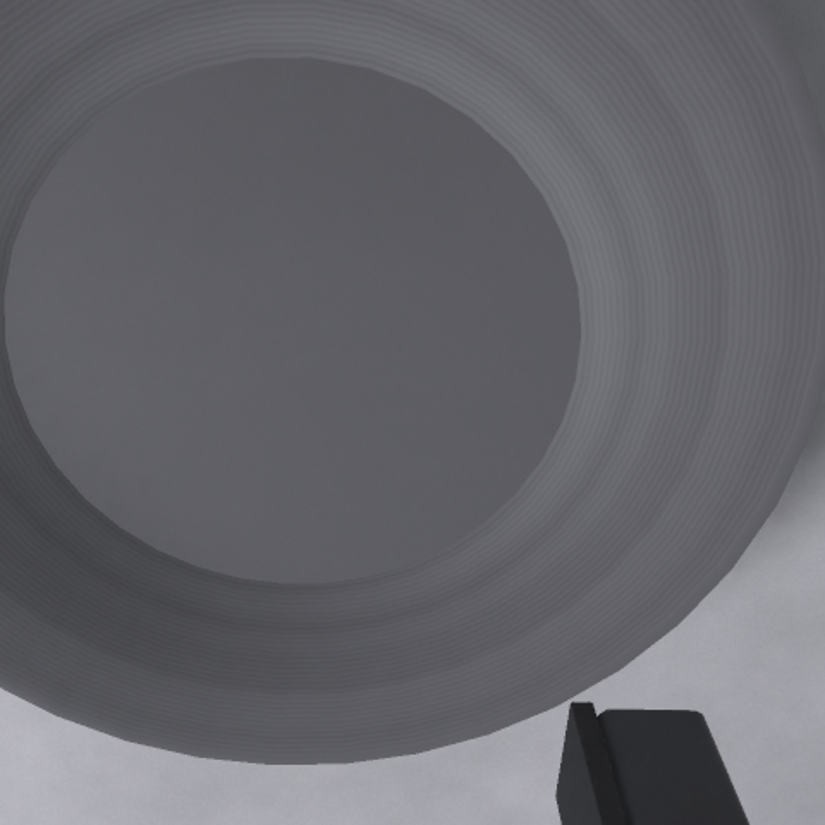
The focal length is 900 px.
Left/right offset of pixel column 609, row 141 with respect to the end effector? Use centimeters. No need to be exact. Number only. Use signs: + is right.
5
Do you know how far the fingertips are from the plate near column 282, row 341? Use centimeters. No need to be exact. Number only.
10
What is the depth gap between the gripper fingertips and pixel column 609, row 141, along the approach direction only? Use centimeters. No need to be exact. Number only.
10
